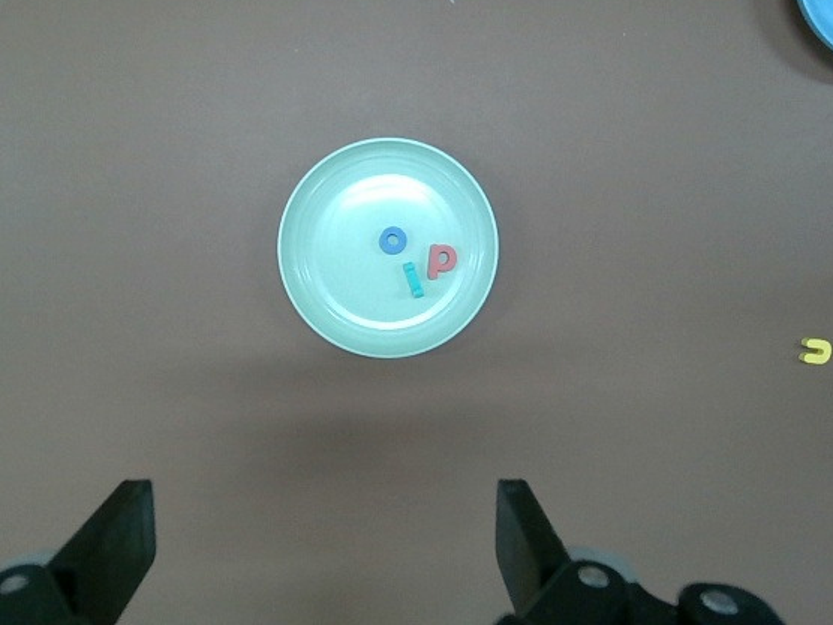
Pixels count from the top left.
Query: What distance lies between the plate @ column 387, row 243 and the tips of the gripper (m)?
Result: 0.385
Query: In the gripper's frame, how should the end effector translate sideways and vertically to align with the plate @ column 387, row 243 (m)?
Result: right by 0.031, up by 0.055
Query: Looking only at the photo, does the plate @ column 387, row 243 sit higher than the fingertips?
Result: yes
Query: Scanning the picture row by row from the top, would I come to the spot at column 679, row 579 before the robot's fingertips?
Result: no
